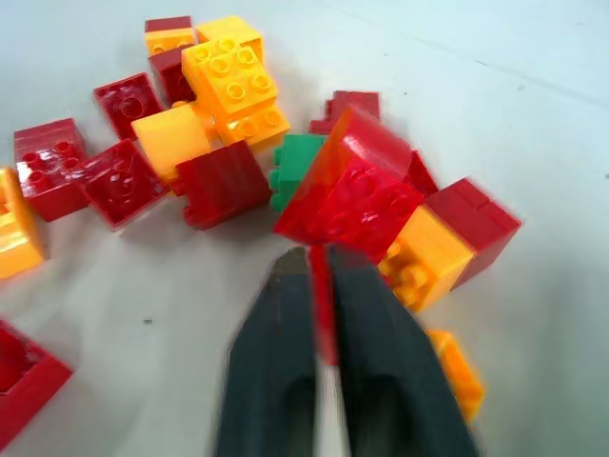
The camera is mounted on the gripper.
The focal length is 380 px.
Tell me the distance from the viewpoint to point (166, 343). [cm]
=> 15.0cm
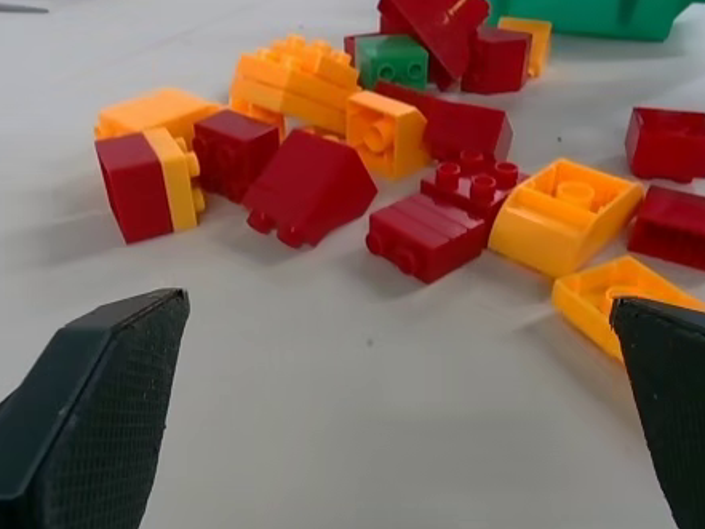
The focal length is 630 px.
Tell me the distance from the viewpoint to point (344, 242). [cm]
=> 24.6cm
